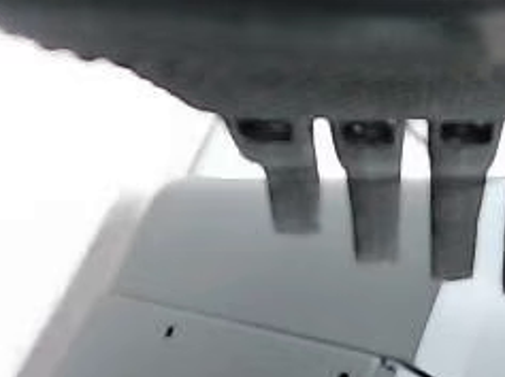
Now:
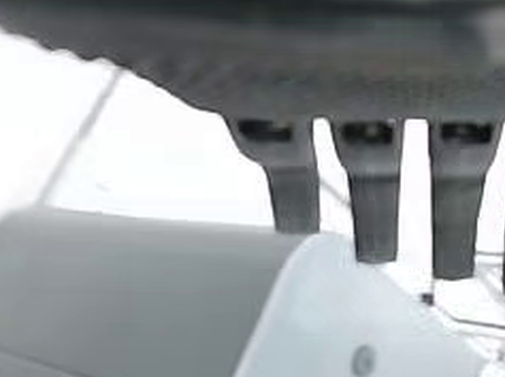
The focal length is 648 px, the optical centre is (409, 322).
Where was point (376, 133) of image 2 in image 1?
on the gripper
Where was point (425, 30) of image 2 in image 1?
on the gripper
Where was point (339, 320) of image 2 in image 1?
out of view
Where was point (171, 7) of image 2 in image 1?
on the gripper
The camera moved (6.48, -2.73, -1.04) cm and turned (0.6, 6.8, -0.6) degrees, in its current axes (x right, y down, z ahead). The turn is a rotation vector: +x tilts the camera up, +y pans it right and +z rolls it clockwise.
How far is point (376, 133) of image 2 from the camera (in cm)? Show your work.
Match in image 1: it moves with the camera, so can't triangulate
Depth by eye ≈ 10.4 cm
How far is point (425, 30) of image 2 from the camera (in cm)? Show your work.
Match in image 1: it moves with the camera, so can't triangulate
Depth by eye ≈ 5.7 cm
